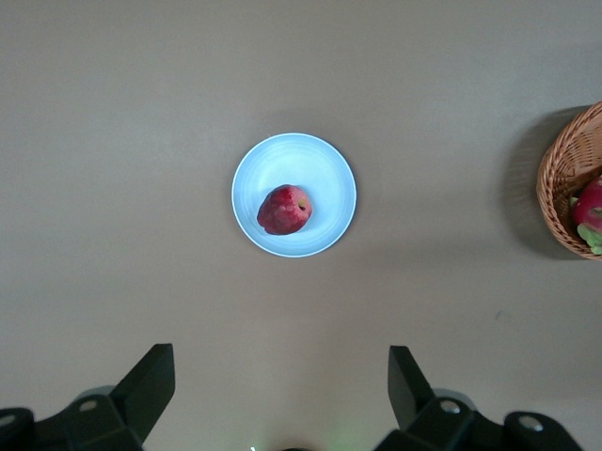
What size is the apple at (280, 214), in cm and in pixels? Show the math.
Real size ≈ 8.4 cm
Opposite edges: (265, 230), (304, 191)
Size in pixels = √((304 - 265)² + (230 - 191)²) = 55 px
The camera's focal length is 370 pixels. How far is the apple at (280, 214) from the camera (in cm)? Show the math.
Depth = focal length · real size / size in pixels = 370 · 8.4 / 55 = 56.5 cm
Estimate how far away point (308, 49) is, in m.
0.565
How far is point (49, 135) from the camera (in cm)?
59.7
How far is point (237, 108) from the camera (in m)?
0.583
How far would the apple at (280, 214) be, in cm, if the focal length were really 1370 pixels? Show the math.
Depth = focal length · real size / size in pixels = 1370 · 8.4 / 55 = 209.2 cm
